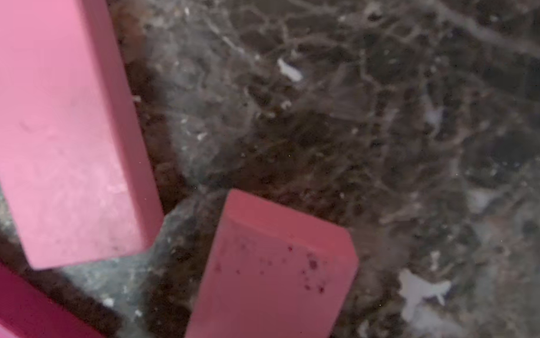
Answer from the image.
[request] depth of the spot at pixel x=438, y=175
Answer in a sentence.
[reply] The z-distance from the camera to the spot at pixel x=438, y=175 is 9.5 cm.
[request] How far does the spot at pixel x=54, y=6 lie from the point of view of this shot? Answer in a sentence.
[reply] The spot at pixel x=54, y=6 is at a depth of 6.7 cm.
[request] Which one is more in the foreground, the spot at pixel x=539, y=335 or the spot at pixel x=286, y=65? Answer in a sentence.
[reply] Looking at the spot at pixel x=539, y=335 and the spot at pixel x=286, y=65, the camera sits closer to the spot at pixel x=286, y=65.
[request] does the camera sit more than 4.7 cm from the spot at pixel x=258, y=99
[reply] yep
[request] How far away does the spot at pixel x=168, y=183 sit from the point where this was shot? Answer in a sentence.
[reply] The camera depth at the spot at pixel x=168, y=183 is 9.5 cm.
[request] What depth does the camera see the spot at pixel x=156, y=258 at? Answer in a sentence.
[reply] From where the picture was taken, the spot at pixel x=156, y=258 is about 10.2 cm away.
